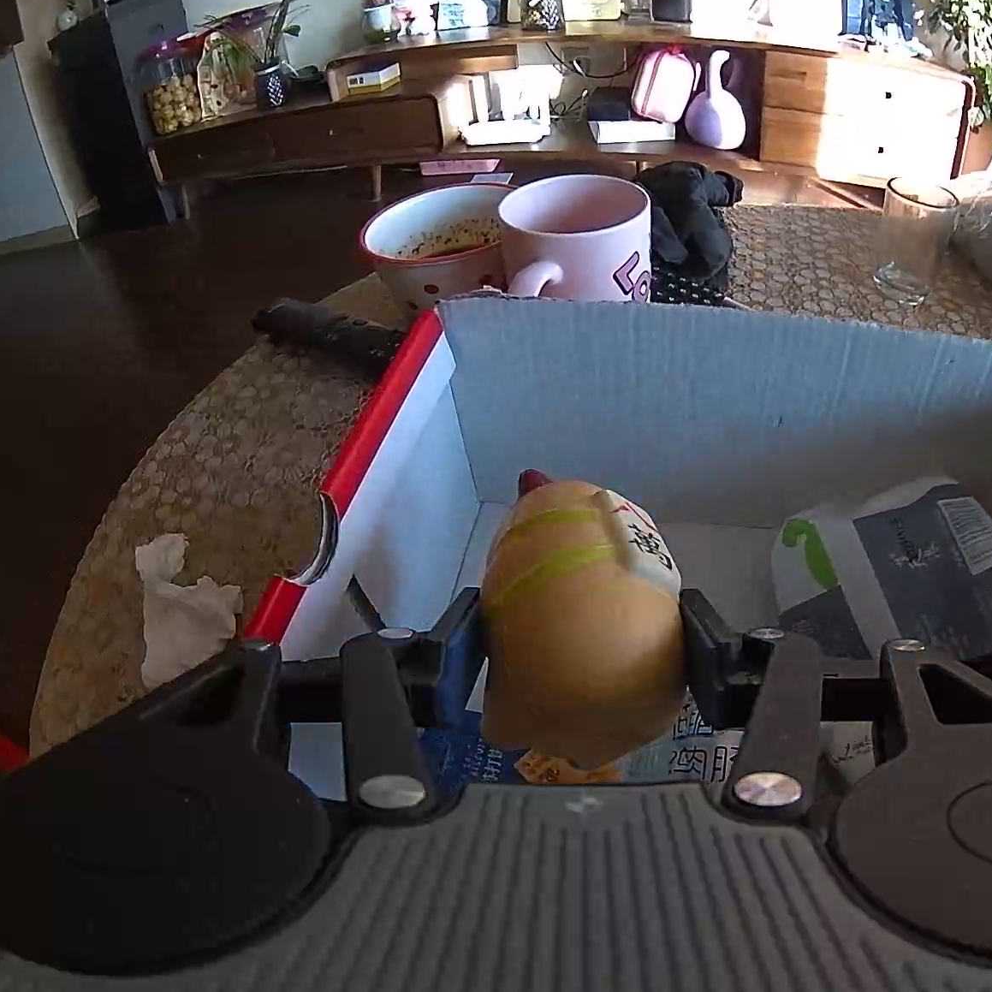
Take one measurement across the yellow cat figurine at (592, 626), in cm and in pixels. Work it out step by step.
Physical size ≈ 3.9 cm
Opposite edges: (486, 628), (682, 625)
Size in pixels = √((682 - 486)² + (628 - 625)²) = 196 px
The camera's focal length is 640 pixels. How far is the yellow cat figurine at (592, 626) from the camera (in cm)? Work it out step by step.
Distance = focal length × physical size / size in pixels = 640 × 3.9 / 196 = 12.7 cm
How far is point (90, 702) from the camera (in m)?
0.221
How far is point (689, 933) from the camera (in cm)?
4.2
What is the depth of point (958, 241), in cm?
45.3
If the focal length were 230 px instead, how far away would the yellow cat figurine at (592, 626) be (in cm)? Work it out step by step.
Distance = focal length × physical size / size in pixels = 230 × 3.9 / 196 = 4.6 cm
